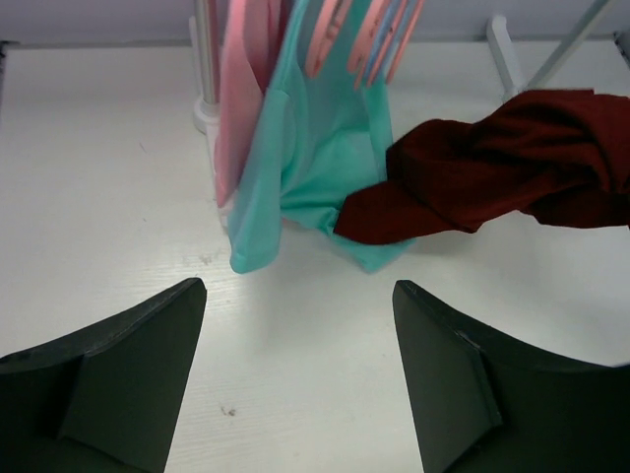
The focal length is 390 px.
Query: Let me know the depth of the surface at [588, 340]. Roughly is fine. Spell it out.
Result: fifty-three centimetres
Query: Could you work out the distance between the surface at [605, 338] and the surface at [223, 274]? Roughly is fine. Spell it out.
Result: fifty-three centimetres
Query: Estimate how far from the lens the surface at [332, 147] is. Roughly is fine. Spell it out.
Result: fifty-three centimetres
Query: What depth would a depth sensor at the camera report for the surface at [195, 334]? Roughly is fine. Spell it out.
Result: fourteen centimetres
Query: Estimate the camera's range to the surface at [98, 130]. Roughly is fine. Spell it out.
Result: fifty-six centimetres
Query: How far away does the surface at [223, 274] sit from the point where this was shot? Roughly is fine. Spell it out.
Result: fifty centimetres
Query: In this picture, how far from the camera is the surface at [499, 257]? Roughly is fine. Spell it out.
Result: fifty-six centimetres
